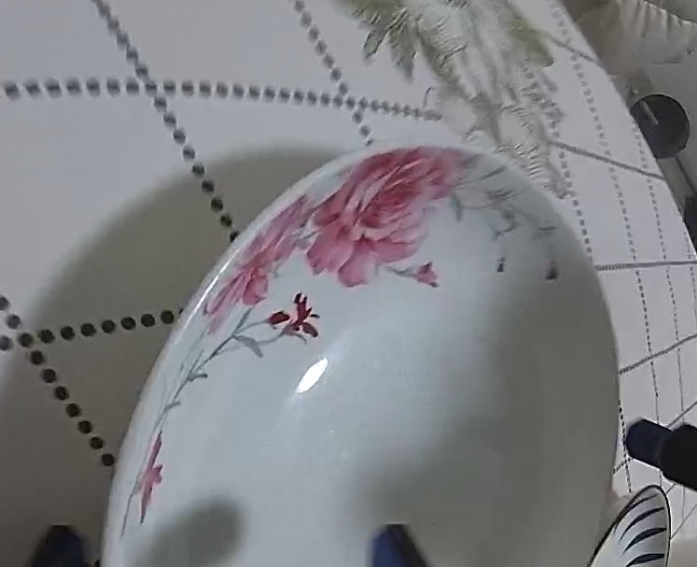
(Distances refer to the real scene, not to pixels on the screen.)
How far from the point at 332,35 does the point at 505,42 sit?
0.09 meters

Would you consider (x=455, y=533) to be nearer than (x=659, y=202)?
Yes

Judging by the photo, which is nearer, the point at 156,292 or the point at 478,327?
the point at 156,292

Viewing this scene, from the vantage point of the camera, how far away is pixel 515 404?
19.0cm

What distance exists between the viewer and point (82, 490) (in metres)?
0.10

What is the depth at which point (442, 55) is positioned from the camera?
0.594ft

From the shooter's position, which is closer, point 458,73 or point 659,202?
point 458,73

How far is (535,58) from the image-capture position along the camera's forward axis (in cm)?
22.4

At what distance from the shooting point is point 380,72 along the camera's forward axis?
0.525 ft

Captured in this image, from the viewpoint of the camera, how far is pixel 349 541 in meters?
0.15

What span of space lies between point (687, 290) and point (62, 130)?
0.36m

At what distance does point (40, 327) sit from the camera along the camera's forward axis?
98 mm

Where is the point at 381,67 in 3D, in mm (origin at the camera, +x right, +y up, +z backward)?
(12, 63, -161)

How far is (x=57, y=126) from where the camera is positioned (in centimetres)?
10.2

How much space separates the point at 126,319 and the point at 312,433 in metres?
0.06

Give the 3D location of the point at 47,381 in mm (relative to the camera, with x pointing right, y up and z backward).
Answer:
(-56, -17, -97)

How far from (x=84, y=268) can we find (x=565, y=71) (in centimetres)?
22.7
